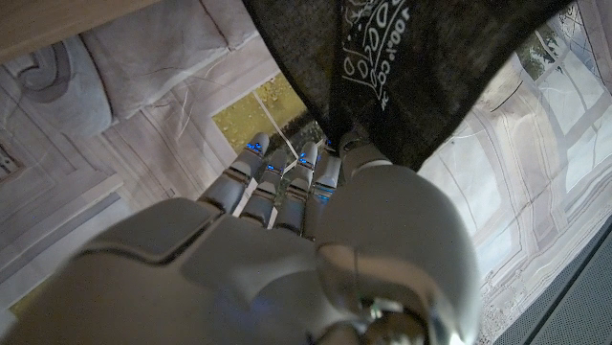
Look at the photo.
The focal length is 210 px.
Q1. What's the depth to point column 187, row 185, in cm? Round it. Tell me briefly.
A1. Point column 187, row 185 sits 32 cm from the camera.

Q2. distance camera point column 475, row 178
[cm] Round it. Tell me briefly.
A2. Relative to the camera, point column 475, row 178 sits at a depth of 37 cm.

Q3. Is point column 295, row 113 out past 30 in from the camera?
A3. nope

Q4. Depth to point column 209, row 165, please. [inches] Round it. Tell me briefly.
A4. The distance from the camera to point column 209, row 165 is 13 in.

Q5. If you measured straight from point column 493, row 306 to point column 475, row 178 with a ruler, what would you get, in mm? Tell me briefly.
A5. The Euclidean distance from point column 493, row 306 to point column 475, row 178 measures 299 mm.

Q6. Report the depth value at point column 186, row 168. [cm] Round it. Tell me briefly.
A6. Relative to the camera, point column 186, row 168 sits at a depth of 32 cm.

